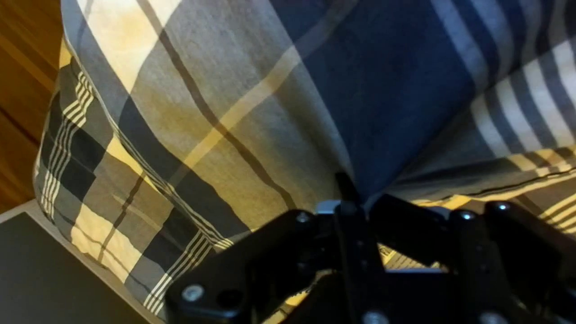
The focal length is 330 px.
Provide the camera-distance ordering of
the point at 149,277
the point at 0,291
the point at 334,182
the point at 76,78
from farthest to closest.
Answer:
1. the point at 0,291
2. the point at 149,277
3. the point at 76,78
4. the point at 334,182

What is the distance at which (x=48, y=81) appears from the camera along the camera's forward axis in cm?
151.0

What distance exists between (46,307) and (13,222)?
508 mm

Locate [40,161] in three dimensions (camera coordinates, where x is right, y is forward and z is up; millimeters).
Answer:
(-513, 680, 4)

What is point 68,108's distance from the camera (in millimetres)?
583

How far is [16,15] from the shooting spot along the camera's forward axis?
4.684 ft

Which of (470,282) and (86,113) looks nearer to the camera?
(470,282)

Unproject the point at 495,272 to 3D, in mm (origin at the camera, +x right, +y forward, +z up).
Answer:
(52, 83, -27)

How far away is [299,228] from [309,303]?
0.105ft

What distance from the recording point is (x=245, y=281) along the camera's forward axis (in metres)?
0.09

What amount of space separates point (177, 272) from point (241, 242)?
610mm

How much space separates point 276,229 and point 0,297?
199.1cm

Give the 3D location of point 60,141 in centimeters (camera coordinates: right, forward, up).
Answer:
(-42.9, 61.6, 4.2)

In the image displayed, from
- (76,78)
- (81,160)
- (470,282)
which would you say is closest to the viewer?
(470,282)

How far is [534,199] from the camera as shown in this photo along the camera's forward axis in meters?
0.37

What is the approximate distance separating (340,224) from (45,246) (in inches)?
83.87

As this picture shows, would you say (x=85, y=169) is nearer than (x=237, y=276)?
No

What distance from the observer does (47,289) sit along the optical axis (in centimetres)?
161.8

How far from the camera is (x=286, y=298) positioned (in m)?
0.12

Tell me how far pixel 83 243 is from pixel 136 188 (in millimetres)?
232

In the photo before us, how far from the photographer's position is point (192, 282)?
0.290 feet

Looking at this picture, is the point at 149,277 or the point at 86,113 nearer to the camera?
the point at 86,113

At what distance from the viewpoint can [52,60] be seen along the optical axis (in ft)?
4.77
